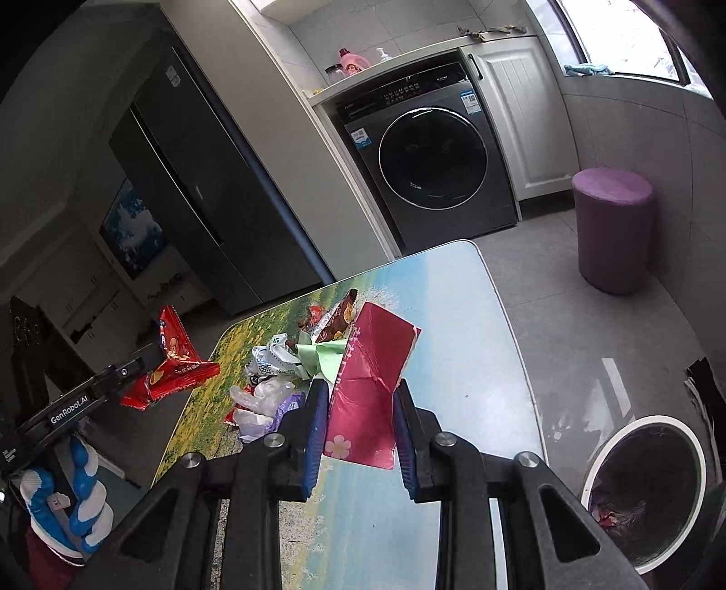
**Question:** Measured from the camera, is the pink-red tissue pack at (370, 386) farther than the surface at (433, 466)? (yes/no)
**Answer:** Yes

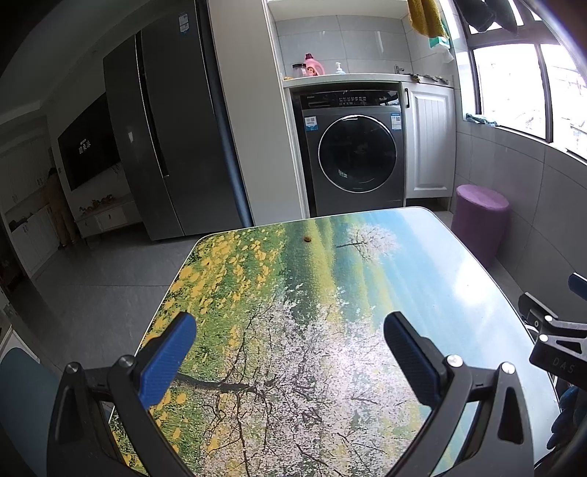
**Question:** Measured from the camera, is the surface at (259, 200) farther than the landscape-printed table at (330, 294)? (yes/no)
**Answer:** Yes

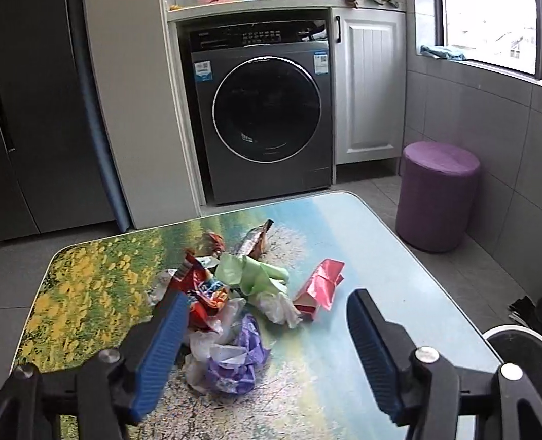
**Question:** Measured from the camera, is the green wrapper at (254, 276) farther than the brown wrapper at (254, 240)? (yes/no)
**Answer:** No

